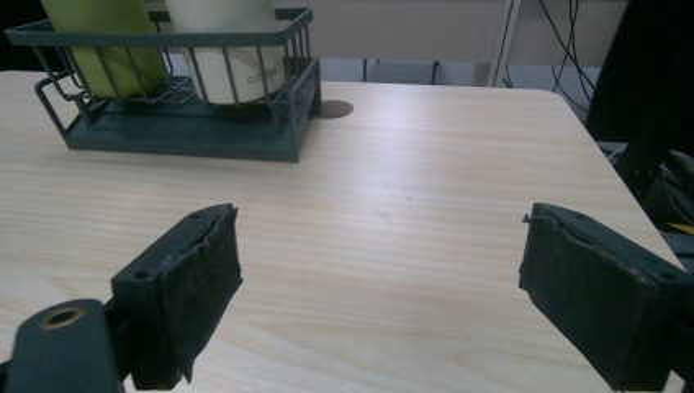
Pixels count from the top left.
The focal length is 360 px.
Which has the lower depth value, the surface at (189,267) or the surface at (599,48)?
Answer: the surface at (189,267)
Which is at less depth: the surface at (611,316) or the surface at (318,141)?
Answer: the surface at (611,316)
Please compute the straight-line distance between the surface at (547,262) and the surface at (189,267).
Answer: 8.3 cm
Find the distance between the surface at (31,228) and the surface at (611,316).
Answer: 32.3 cm
